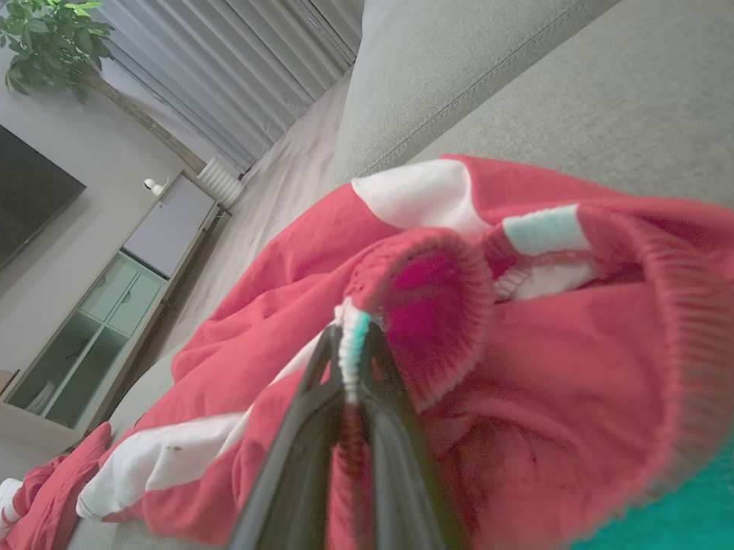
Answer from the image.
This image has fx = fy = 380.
Operator: How far is the spot at pixel (560, 345) from where the picture was taken (meters)? Return JSON.
Robot: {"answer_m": 0.09}
Operator: how far between the spot at pixel (53, 364) and the spot at pixel (253, 142)
Measure in meters. Return JSON.
Robot: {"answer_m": 2.75}
Operator: Report the depth value at the spot at pixel (56, 340). Measure in meters. Return JSON.
Robot: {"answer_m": 1.74}
